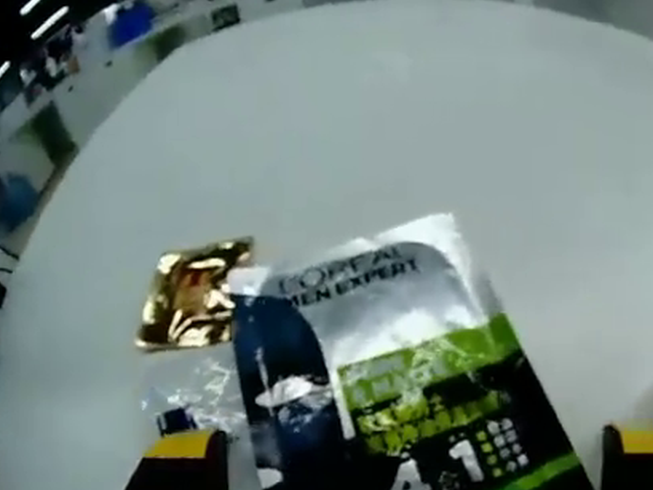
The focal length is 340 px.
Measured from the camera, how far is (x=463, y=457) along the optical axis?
0.098m

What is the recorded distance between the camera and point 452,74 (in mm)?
302

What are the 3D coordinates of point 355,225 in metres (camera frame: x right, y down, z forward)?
(0.015, -0.010, 0.182)

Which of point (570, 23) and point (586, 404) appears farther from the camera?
point (570, 23)

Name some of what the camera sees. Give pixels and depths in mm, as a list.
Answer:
- white table [500,150]: 206 mm
- gold sachet [189,296]: 175 mm

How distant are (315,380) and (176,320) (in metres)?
0.086

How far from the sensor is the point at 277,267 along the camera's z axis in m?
0.175

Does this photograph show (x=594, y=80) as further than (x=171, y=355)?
Yes

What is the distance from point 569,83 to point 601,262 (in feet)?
0.902

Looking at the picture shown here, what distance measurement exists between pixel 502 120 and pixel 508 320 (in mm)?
180

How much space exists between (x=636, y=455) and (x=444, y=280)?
112mm

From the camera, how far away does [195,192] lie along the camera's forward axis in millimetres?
238

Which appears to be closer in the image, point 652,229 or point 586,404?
point 586,404

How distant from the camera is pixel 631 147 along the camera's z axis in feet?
0.646

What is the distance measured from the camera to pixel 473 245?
0.159 meters

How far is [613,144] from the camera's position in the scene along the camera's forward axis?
0.659ft

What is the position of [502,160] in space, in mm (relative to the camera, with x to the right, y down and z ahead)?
(113, -60, 199)

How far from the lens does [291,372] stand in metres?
0.136
